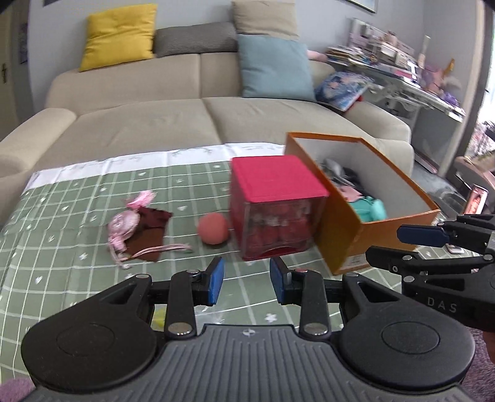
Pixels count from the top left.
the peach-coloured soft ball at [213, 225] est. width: 0.048 m.
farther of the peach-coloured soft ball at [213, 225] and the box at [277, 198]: The peach-coloured soft ball.
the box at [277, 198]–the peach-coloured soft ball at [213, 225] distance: 0.113 m.
